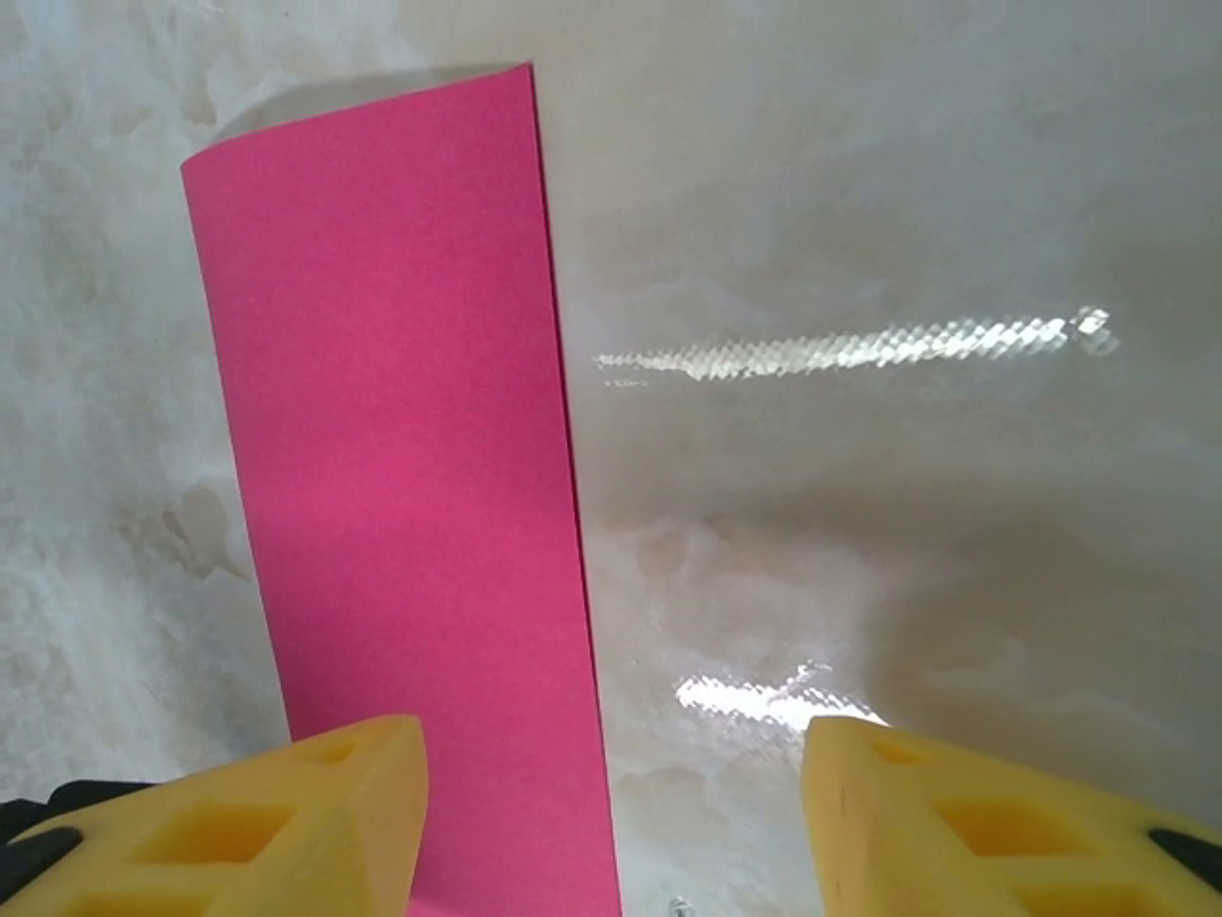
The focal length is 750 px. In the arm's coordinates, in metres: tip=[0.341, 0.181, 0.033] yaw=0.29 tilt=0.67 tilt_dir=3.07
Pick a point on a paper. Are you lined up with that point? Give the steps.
Paper: pixel (403, 497)
Spot straight below the gripper: (715, 669)
Error right in the picture: about -0.069 m
Error up in the picture: about 0.016 m
Picture right, in the arm's axes = (cos(yaw), sin(yaw)) = (cos(0.29), sin(0.29)) = (0.958, 0.286)
Picture up, in the arm's axes = (-sin(yaw), cos(yaw)) = (-0.286, 0.958)
Move = error right * picture right + error up * picture up = -0.069 * (0.958, 0.286) + 0.016 * (-0.286, 0.958) = (-0.071, -0.004) m
Target = tip + move = (0.341, 0.181) + (-0.071, -0.004) = (0.270, 0.177) m
Distance to move = sqrt((-0.071)^2 + (-0.004)^2) = 0.071 m
Lined up (within 0.02 m)? 0.071 >= 0.02, so no
